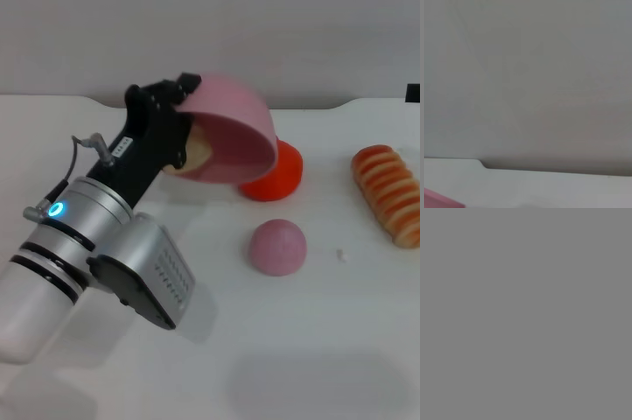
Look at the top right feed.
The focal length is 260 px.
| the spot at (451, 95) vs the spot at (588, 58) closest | The spot at (588, 58) |
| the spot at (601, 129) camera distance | 15.6 in |
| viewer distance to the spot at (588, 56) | 12.4 in |
